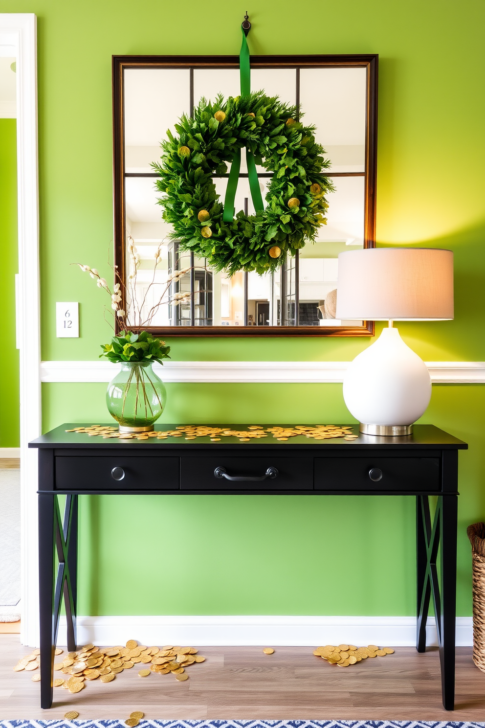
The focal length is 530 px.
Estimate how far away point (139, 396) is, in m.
1.786
